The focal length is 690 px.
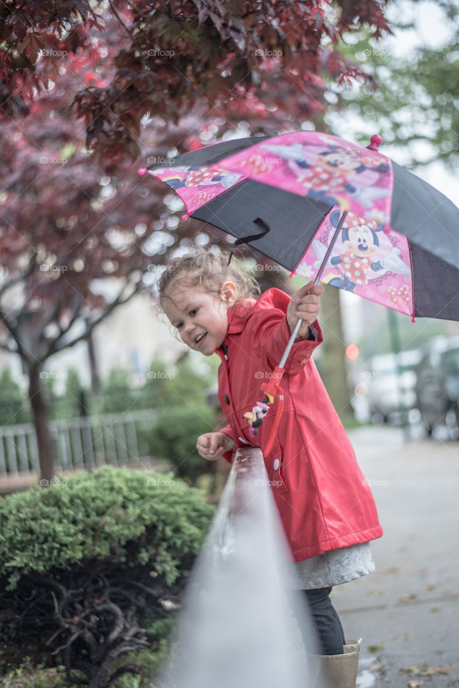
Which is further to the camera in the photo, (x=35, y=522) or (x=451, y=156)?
(x=451, y=156)

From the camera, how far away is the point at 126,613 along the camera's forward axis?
2.91 metres

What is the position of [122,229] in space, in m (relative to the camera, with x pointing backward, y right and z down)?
(-5.07, -0.78, -0.84)

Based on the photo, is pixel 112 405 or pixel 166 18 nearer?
pixel 166 18

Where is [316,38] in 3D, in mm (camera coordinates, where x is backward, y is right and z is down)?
(-3113, 391, -1369)

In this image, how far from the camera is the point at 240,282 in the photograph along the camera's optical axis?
2.70 m

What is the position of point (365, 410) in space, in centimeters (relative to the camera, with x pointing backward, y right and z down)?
(-2405, 472, 230)

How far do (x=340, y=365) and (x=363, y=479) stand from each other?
14563mm

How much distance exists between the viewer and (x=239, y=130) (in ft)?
15.9

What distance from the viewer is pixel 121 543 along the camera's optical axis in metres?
2.88

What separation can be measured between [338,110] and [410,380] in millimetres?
11821

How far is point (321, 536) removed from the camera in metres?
2.21

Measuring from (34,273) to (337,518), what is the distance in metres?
4.65

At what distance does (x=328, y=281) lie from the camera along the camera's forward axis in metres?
2.62

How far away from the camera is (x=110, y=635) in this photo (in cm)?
275

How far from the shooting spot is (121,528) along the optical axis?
2.90 m

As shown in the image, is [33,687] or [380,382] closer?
[33,687]

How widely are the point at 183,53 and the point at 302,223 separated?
1.06 m

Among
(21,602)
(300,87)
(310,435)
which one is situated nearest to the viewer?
(310,435)

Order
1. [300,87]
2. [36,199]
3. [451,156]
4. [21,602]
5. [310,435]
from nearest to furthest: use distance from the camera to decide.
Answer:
[310,435] < [21,602] < [300,87] < [36,199] < [451,156]

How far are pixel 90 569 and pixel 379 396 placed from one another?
51.4 feet

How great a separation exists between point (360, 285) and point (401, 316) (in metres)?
20.9

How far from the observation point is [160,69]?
10.2 ft
